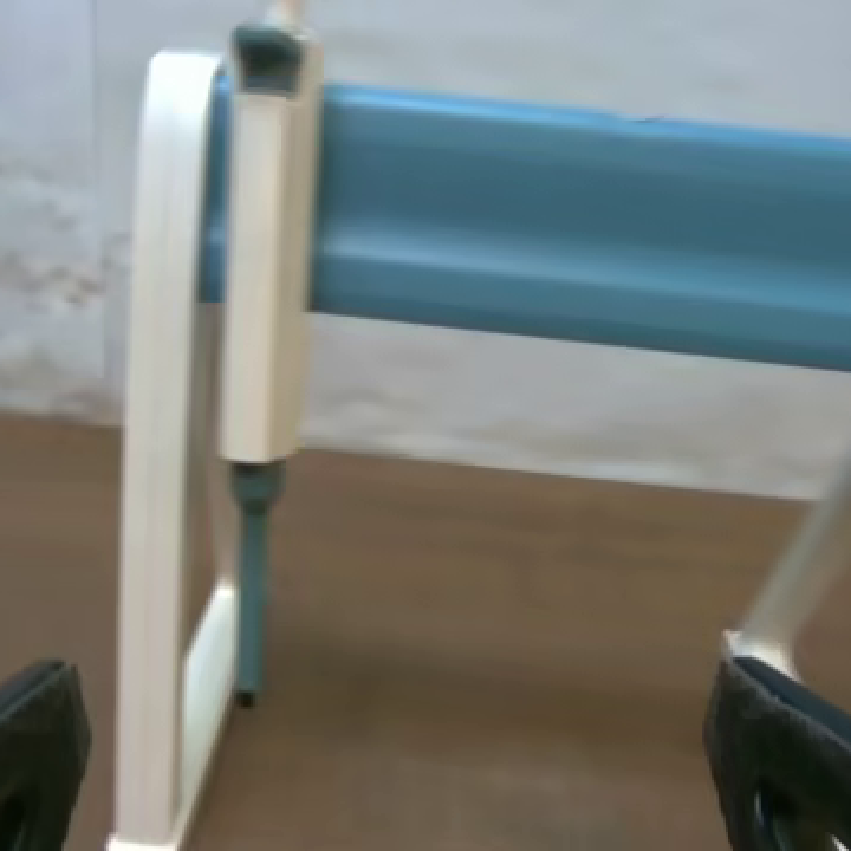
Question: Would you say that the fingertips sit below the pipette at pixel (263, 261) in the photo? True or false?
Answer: True.

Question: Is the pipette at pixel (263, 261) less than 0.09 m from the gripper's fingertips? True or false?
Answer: False.

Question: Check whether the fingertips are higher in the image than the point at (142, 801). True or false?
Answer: True.

